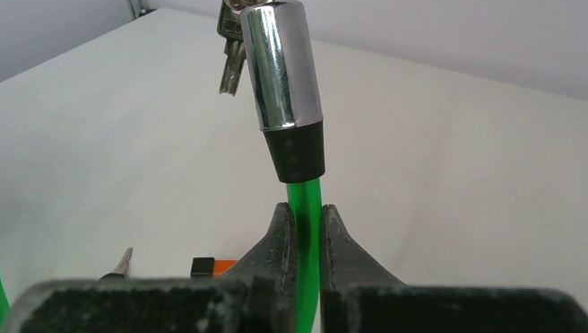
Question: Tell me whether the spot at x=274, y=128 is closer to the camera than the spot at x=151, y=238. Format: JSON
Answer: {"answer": true}

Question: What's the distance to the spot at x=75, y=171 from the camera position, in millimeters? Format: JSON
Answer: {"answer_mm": 446}

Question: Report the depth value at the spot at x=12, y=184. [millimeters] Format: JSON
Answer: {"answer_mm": 436}

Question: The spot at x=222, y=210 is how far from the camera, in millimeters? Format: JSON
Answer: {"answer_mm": 390}

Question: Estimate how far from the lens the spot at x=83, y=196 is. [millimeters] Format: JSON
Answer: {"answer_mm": 417}

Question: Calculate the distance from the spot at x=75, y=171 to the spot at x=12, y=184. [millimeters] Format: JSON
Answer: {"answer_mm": 66}

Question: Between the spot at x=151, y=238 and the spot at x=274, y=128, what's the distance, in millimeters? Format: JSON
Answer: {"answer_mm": 288}

